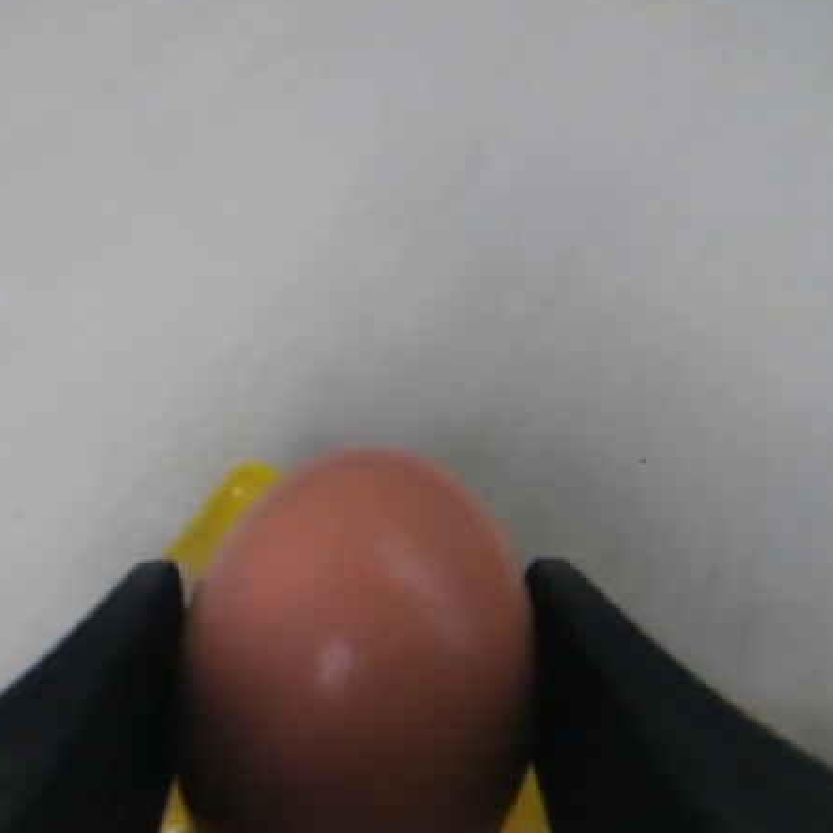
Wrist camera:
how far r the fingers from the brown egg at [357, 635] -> 26 mm
